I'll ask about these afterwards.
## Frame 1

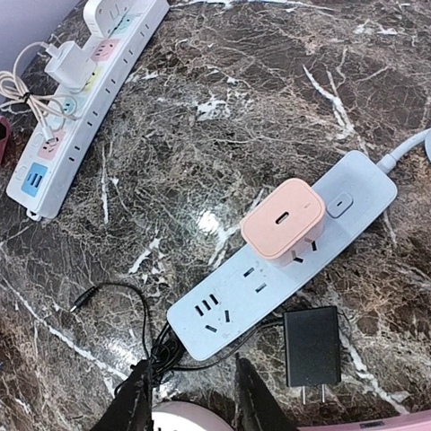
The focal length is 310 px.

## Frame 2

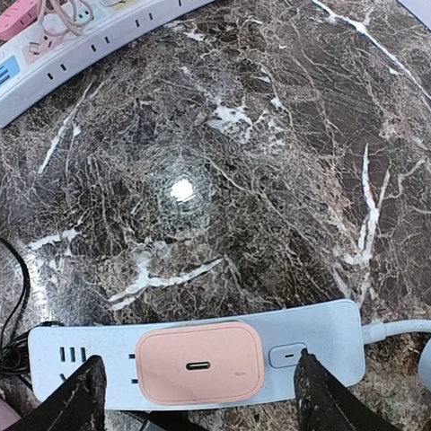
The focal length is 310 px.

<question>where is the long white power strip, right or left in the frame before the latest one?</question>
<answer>Left</answer>
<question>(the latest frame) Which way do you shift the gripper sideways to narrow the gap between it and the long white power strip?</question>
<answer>Right</answer>
